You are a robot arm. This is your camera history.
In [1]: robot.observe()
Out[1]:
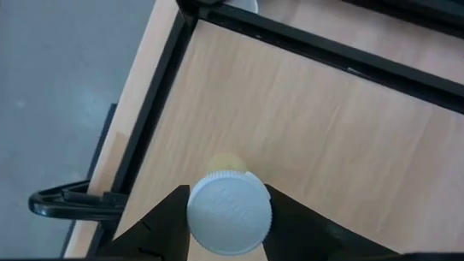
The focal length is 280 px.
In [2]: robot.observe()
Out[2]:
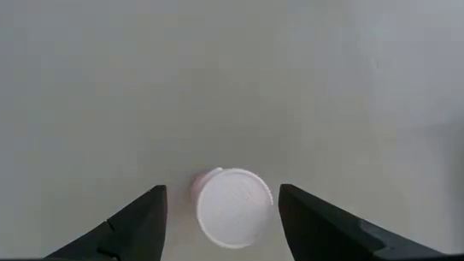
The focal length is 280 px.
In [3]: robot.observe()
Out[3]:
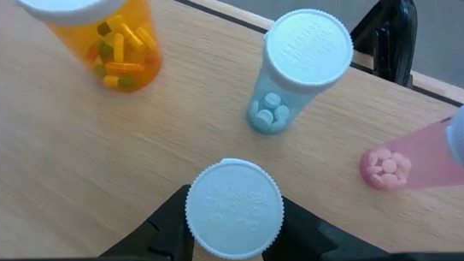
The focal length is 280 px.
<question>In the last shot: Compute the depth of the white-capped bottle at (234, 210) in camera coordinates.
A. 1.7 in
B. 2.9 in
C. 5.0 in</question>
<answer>B</answer>
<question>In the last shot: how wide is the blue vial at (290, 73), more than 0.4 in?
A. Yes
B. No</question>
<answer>A</answer>
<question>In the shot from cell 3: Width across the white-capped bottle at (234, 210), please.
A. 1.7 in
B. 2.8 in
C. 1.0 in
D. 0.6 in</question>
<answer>C</answer>
